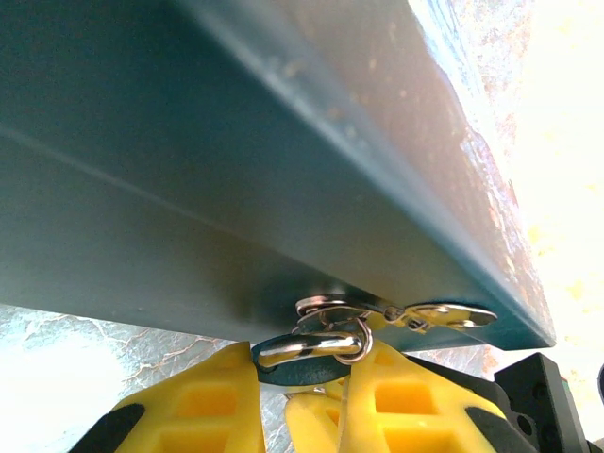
The range from the camera to the point at (361,338) is 2.9 inches.
The point at (161,371) is at a depth of 6.0 inches.
Of the two, the point at (578,190) and the point at (382,343), the farther is the point at (578,190).
The point at (302,394) lies at roughly 4.7 inches from the camera.
The point at (538,24) sits 20.4 inches from the camera.
Measured in 3D, the distance from the point at (576,172) to the point at (538,24) is 8.5 inches.
The estimated depth of the point at (576,172) from the camera is 19.7 inches.
